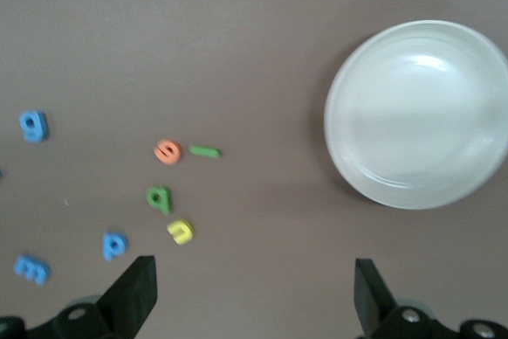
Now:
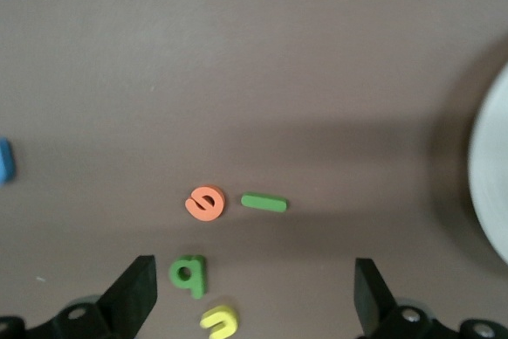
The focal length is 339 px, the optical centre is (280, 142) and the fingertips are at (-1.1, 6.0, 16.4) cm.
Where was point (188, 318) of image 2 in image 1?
[160, 227]
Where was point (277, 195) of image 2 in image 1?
[213, 147]
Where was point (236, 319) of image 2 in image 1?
[192, 229]
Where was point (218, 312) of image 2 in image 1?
[179, 224]
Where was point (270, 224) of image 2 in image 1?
[210, 166]
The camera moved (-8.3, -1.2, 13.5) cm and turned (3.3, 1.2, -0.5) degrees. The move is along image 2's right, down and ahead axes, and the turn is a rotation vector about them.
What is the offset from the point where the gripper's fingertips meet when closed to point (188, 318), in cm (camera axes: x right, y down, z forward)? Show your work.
Match in image 1: (160, 227)
Lens distortion: small
With the camera's turn undone = (160, 227) rotated by (-3.3, -1.2, 0.5) degrees = (149, 248)
Disparity in y = 248 − 318 = -70 px
Pixels from centre = 248 − 142 = 106 px
Depth = (focal length × move down − pixels from centre × move ahead) / disparity = (339 × (-1.2) − 106 × 13.5) / (-70) = (-406.8 − 1431) / (-70) = -1837.8 / (-70) = 26.3 cm
Right of the camera ≈ -7.3 cm
Down from the camera ≈ 13.8 cm
Offset = (right, down, depth) − fingertips = (-7.3, 13.8, 26.3) − (-1.1, 6.0, 16.4) = (-6.2, 7.8, 9.9) cm
Is that point where the fingertips would close? no
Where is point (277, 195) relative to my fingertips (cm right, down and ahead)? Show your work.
Match in image 1: (213, 147)
Lens distortion: small
With the camera's turn undone = (213, 147) rotated by (-3.3, -1.2, 0.5) degrees = (205, 166)
Disparity in x = 205 − 277 = -72 px
Pixels from centre = 205 − 280 = -75 px
Depth = (focal length × move right − pixels from centre × move ahead) / disparity = (339 × (-8.3) − (-75) × 13.5) / (-72) = (-2813.7 − (-1012.5)) / (-72) = -1801.2 / (-72) = 25.0 cm
Right of the camera = (x − centre x) × depth / focal length = (277 − 280) × 25.0 / 339 = -0.2 cm
Down from the camera = (y − centre y) × depth / focal length = (195 − 142) × 25.0 / 339 = 3.9 cm
Offset = (right, down, depth) − fingertips = (-0.2, 3.9, 25.0) − (-1.1, 6.0, 16.4) = (0.9, -2.1, 8.6) cm
Is that point where the fingertips would close? no
